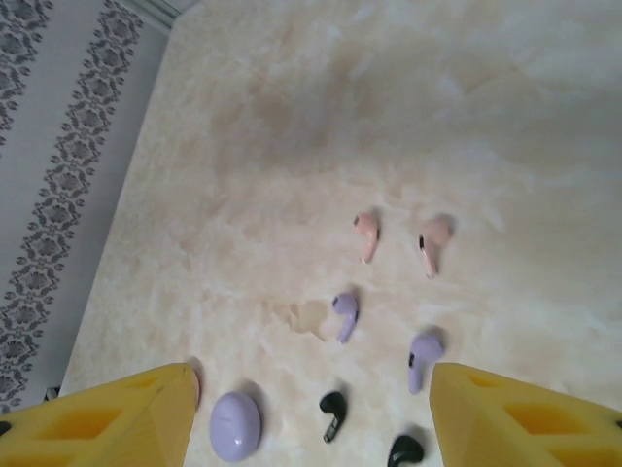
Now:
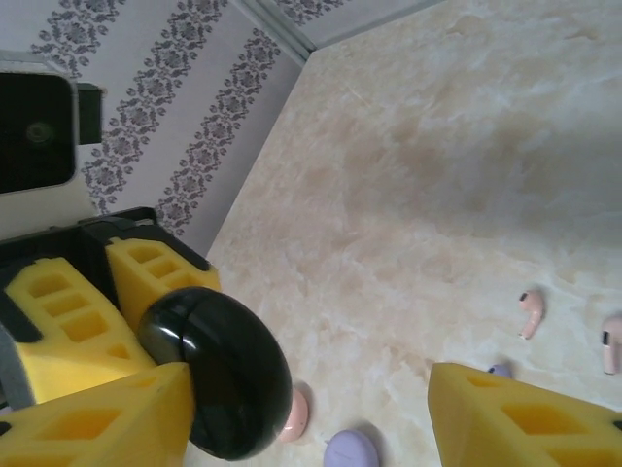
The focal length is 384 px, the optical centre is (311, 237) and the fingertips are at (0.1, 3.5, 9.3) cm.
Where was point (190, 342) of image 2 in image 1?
out of view
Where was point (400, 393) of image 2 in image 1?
[273, 344]
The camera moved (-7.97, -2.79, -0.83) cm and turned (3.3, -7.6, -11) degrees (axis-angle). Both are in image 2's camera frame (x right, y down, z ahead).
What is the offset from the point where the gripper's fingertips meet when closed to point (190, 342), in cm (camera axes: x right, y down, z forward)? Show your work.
In image 1: out of view, so can't triangulate
Depth: about 9.2 cm
Right of the camera = (x - centre x) * depth / focal length = (190 - 311) * 9.2 / 384 = -2.9 cm
Down from the camera = (y - centre y) * depth / focal length = (342 - 237) * 9.2 / 384 = 2.5 cm
From the fingertips = (right, down, depth) - fingertips = (-2.9, 2.5, 9.2) - (0.1, 3.5, 9.3) = (-3.0, -1.0, -0.1) cm
Is that point where the fingertips would close? maybe
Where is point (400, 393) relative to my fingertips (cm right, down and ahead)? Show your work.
In image 1: (273, 344)
Lens distortion: small
Corrected for the turn = (273, 344) rotated by (-3.3, 7.6, 11) degrees = (302, 363)
Shift in x = 302 - 400 = -98 px
Pixels from centre = 302 - 311 = -9 px
Depth = (focal length * move right - pixels from centre * move ahead) / shift = (384 * (-7.97) - (-9) * (-0.83)) / (-98) = (-3060.48 - 7.47) / (-98) = -3067.95 / (-98) = 31.3 cm
Right of the camera: about 7.4 cm
Down from the camera: about 12.8 cm
From the fingertips = (right, down, depth) - fingertips = (7.4, 12.8, 31.3) - (0.1, 3.5, 9.3) = (7.3, 9.3, 22.0) cm
Is that point where the fingertips would close? no
